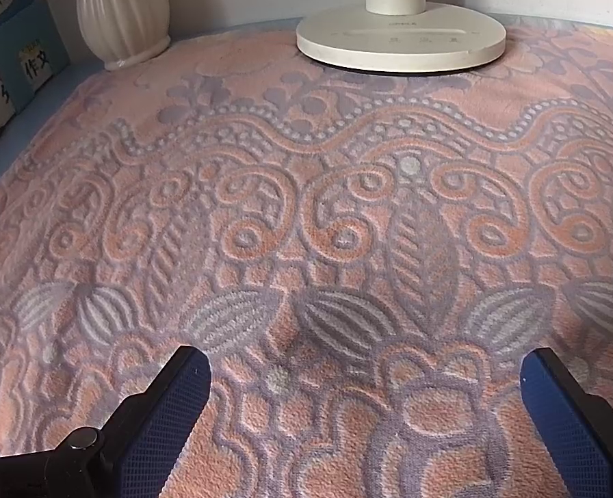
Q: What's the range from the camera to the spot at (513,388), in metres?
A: 0.114 m
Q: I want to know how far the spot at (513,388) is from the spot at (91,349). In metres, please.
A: 0.153 m
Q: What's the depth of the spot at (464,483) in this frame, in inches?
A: 3.9 in
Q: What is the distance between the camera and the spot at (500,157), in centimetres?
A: 18.2 cm
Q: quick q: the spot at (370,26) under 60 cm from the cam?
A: yep
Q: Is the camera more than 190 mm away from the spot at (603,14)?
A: yep
